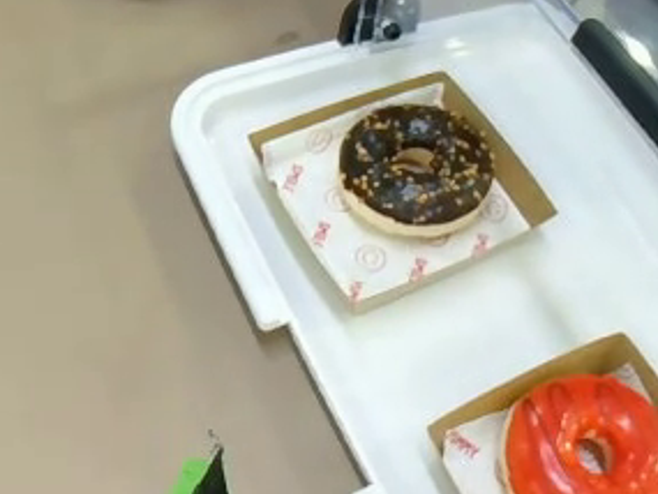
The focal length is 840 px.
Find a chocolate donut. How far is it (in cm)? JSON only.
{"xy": [412, 162], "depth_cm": 49.4}
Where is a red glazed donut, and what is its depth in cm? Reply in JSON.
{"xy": [571, 416], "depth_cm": 41.1}
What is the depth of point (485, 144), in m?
0.509
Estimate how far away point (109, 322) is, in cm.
43.6
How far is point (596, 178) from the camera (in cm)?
54.9
